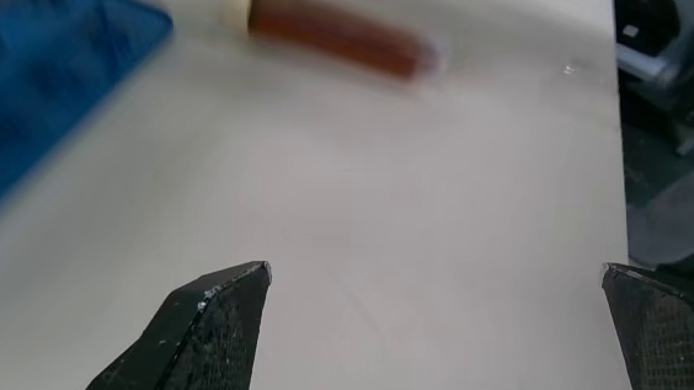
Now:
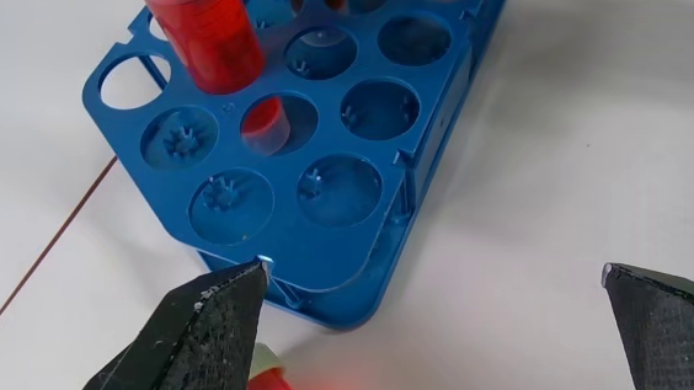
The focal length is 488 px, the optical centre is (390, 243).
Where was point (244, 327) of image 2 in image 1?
on the gripper
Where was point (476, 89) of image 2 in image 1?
[53, 180]
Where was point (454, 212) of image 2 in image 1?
out of view
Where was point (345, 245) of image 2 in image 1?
out of view
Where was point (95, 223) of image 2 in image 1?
out of view
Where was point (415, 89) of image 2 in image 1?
out of view
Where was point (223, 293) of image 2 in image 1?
on the gripper
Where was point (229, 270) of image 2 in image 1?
on the gripper
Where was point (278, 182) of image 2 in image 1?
out of view
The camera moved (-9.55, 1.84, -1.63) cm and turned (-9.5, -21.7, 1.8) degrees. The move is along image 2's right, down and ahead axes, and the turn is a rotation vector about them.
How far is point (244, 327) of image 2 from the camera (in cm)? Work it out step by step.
Match in image 1: it moves with the camera, so can't triangulate
Estimated depth ≈ 8.8 cm
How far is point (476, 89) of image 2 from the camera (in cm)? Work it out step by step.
Match in image 1: (53, 180)
Lens distortion: small
With the camera's turn undone = (53, 180) rotated by (9.5, 21.7, -1.8) degrees = (270, 118)
Disparity in x = 270 - 476 = -206 px
Pixels from centre = 270 - 390 = -120 px
Depth = (focal length · move right - pixels from centre · move ahead) / disparity = (488 · (-9.55) - (-120) · (-1.63)) / (-206) = (-4660.4 - 195.6) / (-206) = -4856 / (-206) = 23.6 cm
